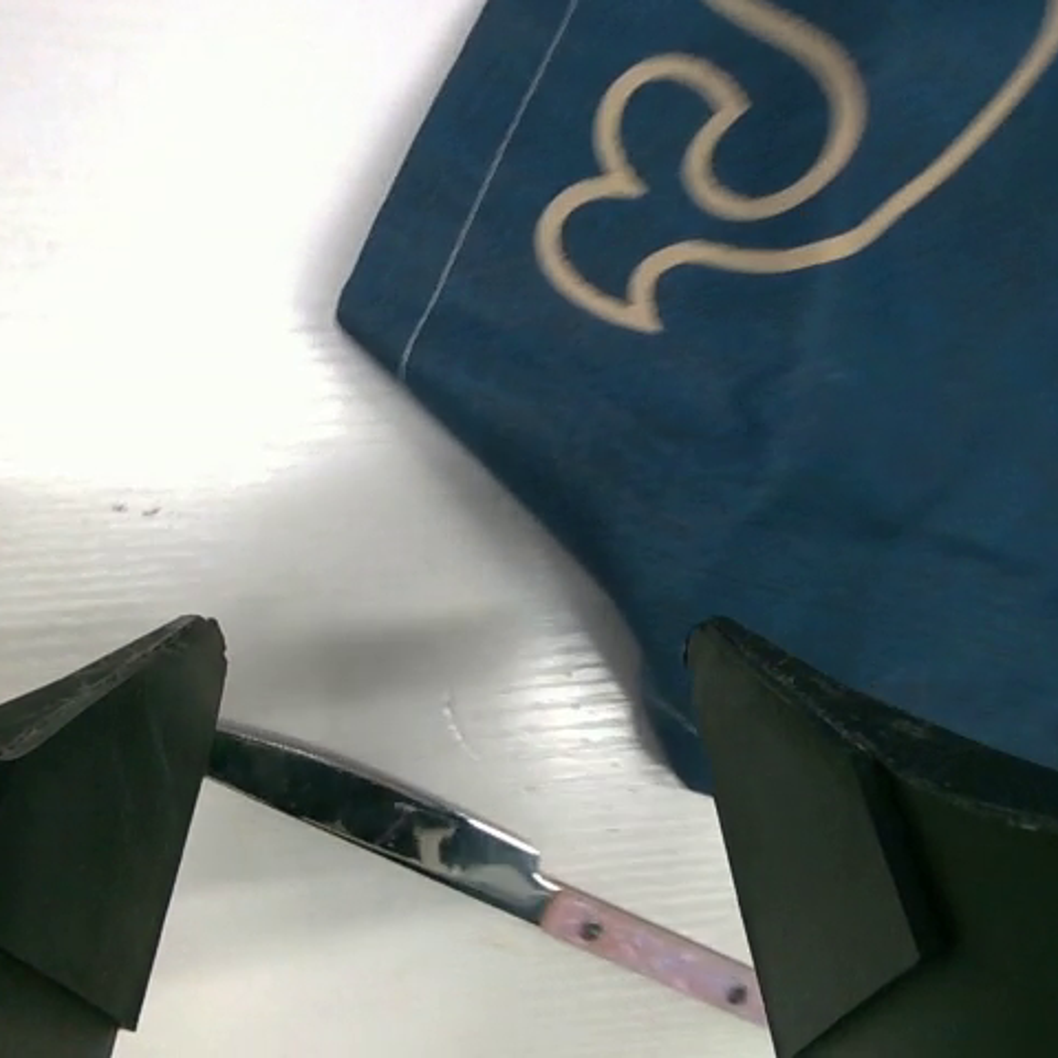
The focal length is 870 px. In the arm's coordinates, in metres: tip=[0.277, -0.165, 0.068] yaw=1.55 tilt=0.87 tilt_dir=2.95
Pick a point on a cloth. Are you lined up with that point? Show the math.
Cloth: pixel (794, 292)
Where the gripper would land if lowered vertically: (416, 599)
Error right in the picture ~ 0.096 m
Error up in the picture ~ 0.077 m
Picture right, in the arm's axes = (cos(yaw), sin(yaw)) = (cos(1.55), sin(1.55)) = (0.021, 1.000)
Picture up, in the arm's axes = (-sin(yaw), cos(yaw)) = (-1.000, 0.021)
Move = error right * picture right + error up * picture up = 0.096 * (0.021, 1.000) + 0.077 * (-1.000, 0.021) = (-0.075, 0.098) m
Goal = tip + move = (0.277, -0.165) + (-0.075, 0.098) = (0.202, -0.067) m
Length of the move = sqrt((-0.075)**2 + 0.098**2) = 0.123 m
Lined up (within 0.02 m)? 0.123 >= 0.02, so no
